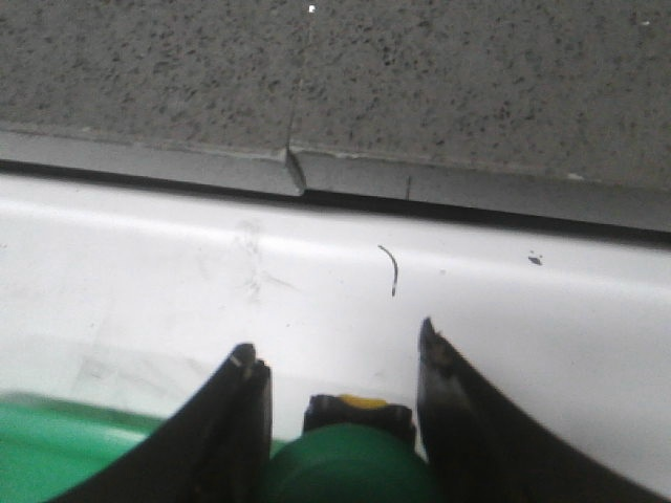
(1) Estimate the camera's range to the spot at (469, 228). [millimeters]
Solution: 264 mm
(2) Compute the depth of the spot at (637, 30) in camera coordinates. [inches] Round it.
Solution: 7 in
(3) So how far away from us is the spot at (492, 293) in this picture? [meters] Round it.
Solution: 0.25 m
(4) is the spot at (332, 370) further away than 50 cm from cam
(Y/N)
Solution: N
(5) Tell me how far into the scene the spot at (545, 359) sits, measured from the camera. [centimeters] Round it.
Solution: 25 cm
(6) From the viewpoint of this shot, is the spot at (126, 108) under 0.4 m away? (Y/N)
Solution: Y
